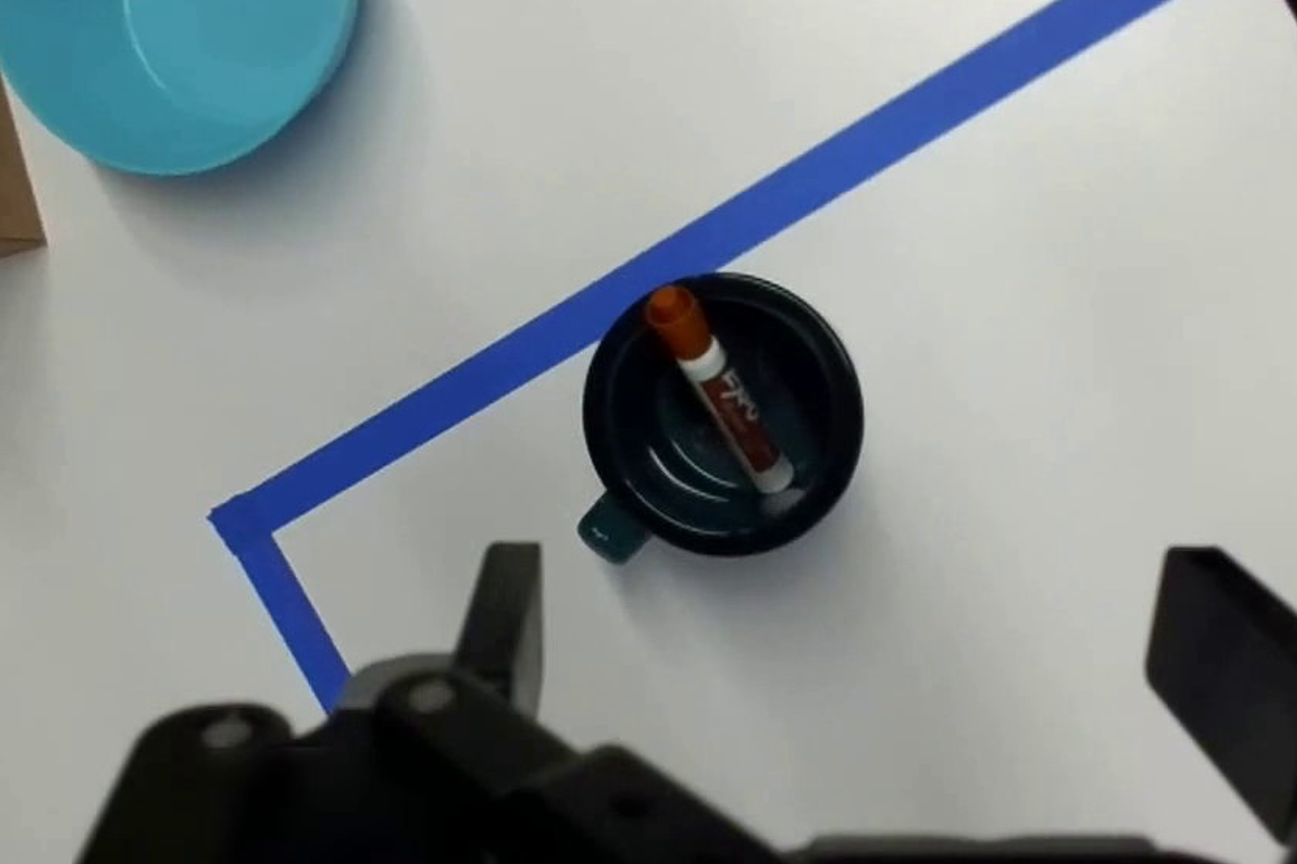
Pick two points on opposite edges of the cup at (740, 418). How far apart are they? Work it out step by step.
Physical span ≈ 10.3 cm
Endpoints: (583, 418), (863, 418)
Apparent span = 863 - 583 = 280 px
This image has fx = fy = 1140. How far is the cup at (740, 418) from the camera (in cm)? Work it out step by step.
Depth = focal length × physical span / apparent span = 1140 × 10.3 / 280 = 41.9 cm
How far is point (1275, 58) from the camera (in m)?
0.442
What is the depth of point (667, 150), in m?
0.501
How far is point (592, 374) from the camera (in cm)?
42.6
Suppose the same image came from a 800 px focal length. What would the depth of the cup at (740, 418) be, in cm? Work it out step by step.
Depth = focal length × physical span / apparent span = 800 × 10.3 / 280 = 29.4 cm
